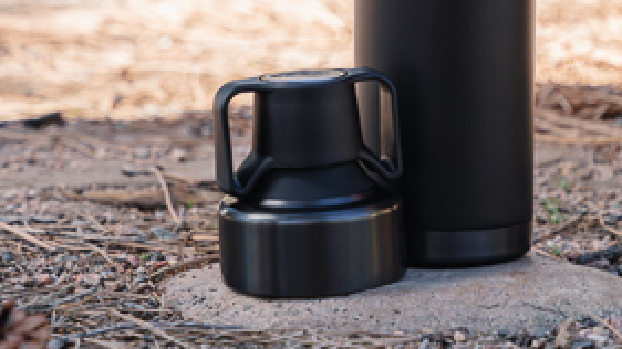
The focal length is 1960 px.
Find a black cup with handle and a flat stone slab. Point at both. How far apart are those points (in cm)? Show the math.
Black cup with handle: at (311, 186), depth ≈ 92.5 cm
Flat stone slab: at (439, 303), depth ≈ 93.1 cm
Difference across the image ≈ 8.3 cm
Depth difference = 93.1 - 92.5 = 0.6 cm
Straight-line distance = √(difference across the image² + depth difference²) = √(8.3² + 0.6²) = 8.3 cm
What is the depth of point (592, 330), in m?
0.919
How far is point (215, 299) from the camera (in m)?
0.947
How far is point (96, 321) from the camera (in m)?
0.928
